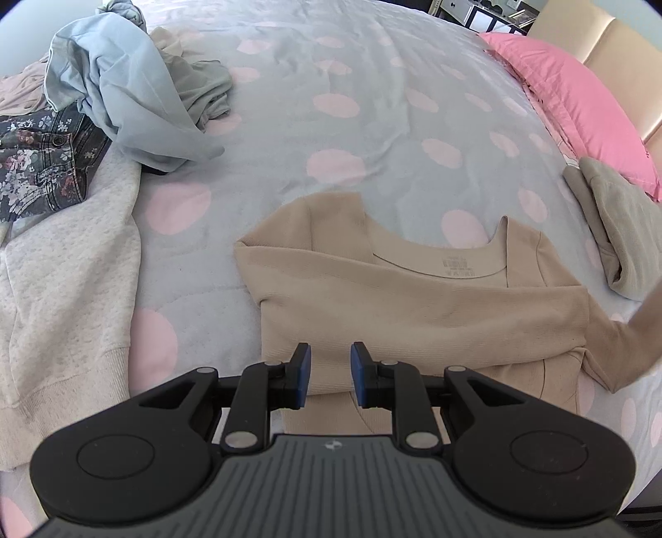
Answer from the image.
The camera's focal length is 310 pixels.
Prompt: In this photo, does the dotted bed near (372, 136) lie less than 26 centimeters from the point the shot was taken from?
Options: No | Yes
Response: No

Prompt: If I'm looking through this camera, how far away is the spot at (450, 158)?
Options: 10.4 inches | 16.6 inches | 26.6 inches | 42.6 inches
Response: 16.6 inches

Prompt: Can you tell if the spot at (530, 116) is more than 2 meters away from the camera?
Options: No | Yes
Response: No

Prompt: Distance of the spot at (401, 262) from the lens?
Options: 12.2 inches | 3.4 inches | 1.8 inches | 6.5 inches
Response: 12.2 inches

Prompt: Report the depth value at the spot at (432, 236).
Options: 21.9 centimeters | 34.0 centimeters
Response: 34.0 centimeters

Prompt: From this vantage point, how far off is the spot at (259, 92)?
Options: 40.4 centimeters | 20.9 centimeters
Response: 40.4 centimeters

